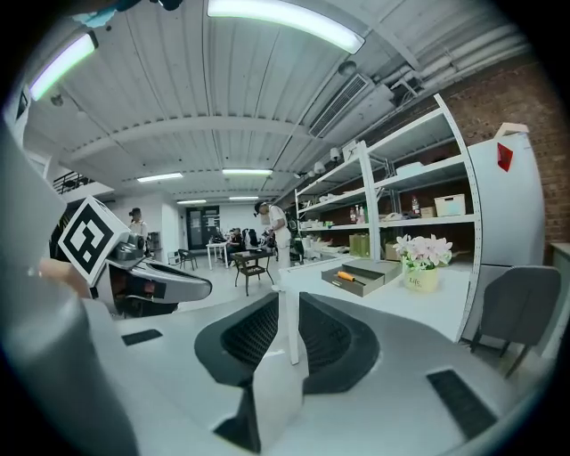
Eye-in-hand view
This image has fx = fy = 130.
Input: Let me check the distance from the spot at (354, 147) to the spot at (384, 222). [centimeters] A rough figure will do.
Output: 105 cm
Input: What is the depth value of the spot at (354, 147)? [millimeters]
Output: 1501 mm
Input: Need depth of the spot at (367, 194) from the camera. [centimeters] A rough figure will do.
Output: 136 cm
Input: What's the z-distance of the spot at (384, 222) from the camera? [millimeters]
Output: 1197 mm
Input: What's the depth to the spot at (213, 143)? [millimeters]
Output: 2332 mm
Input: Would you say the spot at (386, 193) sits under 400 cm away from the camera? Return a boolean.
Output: true
